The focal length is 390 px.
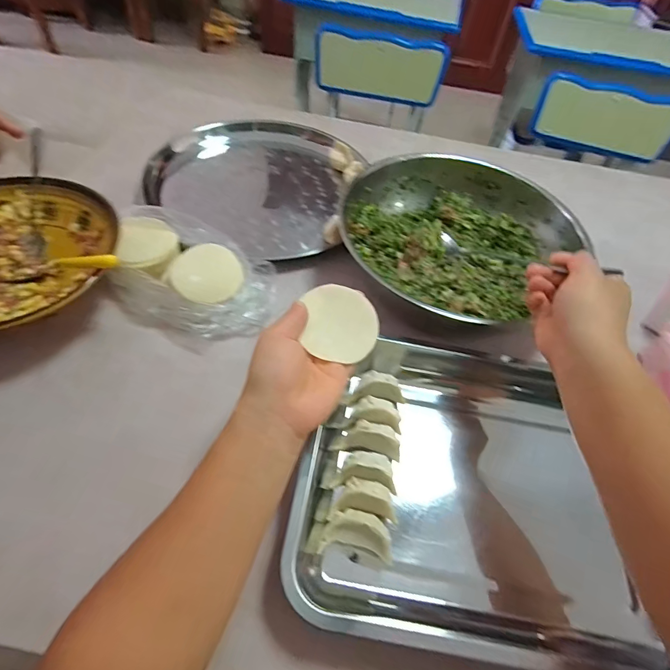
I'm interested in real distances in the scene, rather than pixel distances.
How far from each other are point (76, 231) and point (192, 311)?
0.194m

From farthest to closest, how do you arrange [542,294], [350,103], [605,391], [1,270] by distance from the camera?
[350,103] > [1,270] > [542,294] > [605,391]

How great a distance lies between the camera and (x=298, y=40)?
142.2cm

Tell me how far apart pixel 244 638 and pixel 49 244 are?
465 millimetres

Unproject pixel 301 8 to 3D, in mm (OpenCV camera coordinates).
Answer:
(-115, -1131, 1357)

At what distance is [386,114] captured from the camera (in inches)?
75.35

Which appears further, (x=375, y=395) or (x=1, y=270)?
(x=1, y=270)

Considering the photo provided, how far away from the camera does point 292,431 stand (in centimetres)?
28.1

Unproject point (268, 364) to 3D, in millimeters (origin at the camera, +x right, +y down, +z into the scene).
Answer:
(-49, 22, 286)

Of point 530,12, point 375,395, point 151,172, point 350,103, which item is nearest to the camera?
point 375,395

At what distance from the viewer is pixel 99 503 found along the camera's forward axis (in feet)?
1.170

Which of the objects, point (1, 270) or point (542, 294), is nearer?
point (542, 294)

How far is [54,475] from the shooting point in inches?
14.42

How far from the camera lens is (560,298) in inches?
12.29

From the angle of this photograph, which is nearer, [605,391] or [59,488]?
[605,391]

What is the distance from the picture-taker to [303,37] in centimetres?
140.7

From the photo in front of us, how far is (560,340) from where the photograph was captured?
0.988 feet

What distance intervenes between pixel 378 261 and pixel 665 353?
0.345 meters

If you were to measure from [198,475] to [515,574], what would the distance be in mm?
373

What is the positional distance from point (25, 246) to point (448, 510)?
621mm

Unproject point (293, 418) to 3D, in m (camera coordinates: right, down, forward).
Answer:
(-0.030, 0.060, 0.282)

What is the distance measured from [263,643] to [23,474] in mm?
265

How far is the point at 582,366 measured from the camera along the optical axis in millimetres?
283
